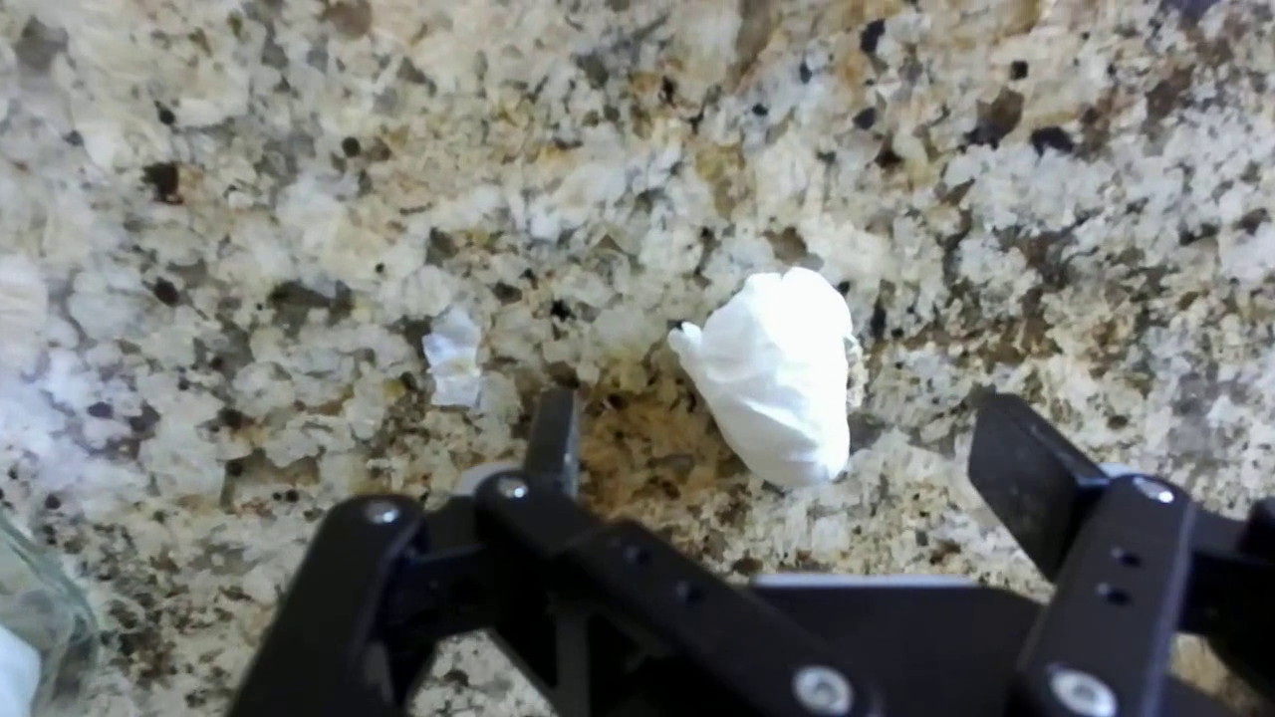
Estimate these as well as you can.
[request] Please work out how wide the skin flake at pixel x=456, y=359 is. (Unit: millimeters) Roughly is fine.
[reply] 14 mm or so.
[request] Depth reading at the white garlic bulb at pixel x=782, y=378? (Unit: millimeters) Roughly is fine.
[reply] Looks like 168 mm.
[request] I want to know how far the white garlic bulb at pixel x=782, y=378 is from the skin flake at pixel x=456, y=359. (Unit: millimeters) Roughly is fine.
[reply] Looks like 89 mm.
